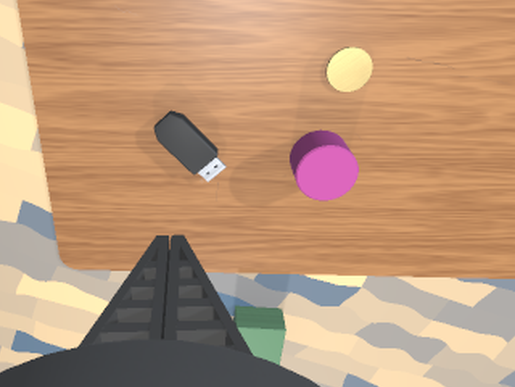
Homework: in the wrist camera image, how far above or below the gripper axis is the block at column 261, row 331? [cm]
13.4cm down.

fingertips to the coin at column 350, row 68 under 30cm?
Yes.

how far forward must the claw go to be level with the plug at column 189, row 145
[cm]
9.9cm.

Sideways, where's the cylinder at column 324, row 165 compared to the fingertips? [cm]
7.6cm to the right.

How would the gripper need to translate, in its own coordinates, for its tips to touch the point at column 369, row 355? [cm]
13.4cm to the right, then 17.8cm down, then 9.8cm forward.

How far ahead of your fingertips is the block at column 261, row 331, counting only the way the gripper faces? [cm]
8.3cm.

